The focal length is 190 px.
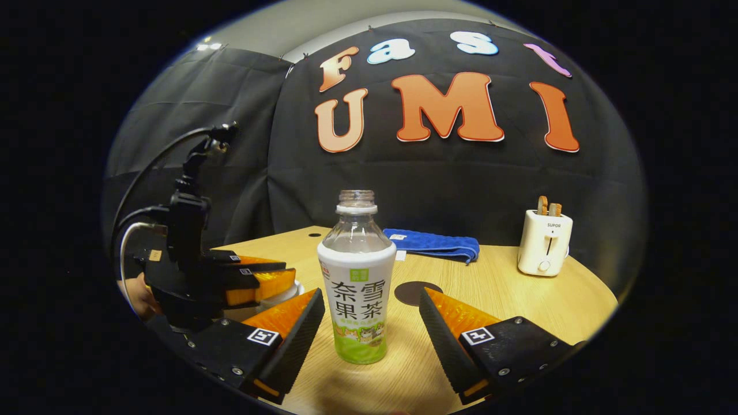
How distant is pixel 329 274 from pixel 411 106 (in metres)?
0.606

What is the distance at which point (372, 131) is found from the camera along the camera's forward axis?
0.590m

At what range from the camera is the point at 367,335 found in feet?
0.381

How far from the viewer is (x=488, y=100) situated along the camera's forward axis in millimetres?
368

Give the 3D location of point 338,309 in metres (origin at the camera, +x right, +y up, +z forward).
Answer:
(-0.022, -0.078, 0.112)

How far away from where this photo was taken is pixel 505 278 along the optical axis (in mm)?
292

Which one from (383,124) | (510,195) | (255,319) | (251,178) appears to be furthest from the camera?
(251,178)

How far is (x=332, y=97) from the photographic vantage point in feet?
2.142

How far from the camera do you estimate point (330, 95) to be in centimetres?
65.7

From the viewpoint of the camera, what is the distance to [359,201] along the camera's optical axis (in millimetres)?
113

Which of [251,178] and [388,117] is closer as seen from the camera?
[388,117]

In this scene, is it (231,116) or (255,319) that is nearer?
(255,319)

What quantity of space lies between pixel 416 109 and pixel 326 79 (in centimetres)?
53.5

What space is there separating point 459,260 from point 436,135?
414 mm

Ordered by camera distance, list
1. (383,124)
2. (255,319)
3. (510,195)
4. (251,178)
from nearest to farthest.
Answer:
(255,319) < (510,195) < (383,124) < (251,178)

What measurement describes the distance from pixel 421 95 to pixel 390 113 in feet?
0.431

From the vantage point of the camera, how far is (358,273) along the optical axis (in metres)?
0.101

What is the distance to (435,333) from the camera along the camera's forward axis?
0.089 m

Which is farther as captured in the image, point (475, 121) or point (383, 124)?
point (383, 124)

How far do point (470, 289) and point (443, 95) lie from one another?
602 millimetres

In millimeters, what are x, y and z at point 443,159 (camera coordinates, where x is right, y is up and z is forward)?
(216, 177, 496)

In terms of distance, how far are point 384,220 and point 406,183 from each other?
0.167m

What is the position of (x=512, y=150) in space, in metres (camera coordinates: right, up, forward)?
(0.398, 0.195, 0.378)
